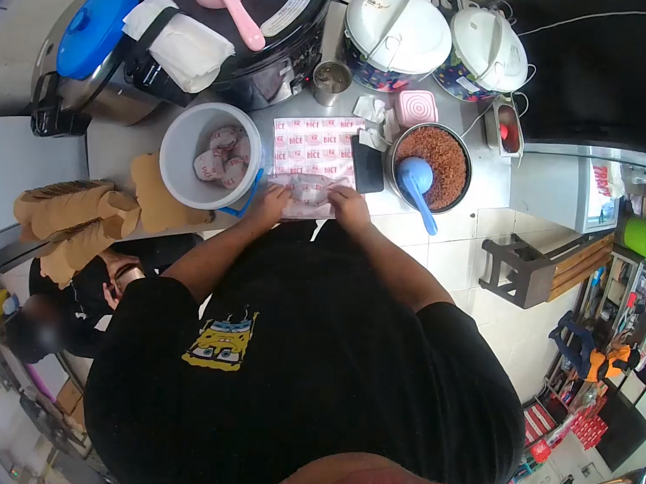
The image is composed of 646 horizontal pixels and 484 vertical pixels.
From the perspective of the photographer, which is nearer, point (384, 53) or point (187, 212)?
point (384, 53)

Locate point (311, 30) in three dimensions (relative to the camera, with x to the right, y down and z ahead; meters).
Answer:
(-0.019, -0.352, 0.334)

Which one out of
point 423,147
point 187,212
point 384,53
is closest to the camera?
point 384,53

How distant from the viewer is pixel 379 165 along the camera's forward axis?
0.707m

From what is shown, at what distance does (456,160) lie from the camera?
606mm

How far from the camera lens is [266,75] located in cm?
52.5

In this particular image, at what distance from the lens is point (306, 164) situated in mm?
703

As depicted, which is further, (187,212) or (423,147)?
(187,212)

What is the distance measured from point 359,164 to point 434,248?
1.196 m

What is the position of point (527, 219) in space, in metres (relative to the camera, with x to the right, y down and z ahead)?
(1.508, -0.163, 1.511)

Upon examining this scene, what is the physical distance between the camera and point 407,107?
60.8cm

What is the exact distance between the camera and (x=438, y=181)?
625 mm

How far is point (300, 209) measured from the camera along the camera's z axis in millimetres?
715

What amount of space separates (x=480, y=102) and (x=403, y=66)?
1.300 ft

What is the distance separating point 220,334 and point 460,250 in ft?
5.898

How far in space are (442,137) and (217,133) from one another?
0.569 meters

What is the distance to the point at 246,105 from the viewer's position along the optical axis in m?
0.598

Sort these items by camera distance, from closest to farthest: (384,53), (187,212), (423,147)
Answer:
(384,53) → (423,147) → (187,212)

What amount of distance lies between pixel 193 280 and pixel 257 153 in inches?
10.45

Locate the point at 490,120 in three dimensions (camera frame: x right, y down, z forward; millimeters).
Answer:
(550, -399, 667)

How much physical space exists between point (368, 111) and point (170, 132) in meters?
0.499

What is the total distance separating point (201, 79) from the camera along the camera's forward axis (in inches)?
10.75
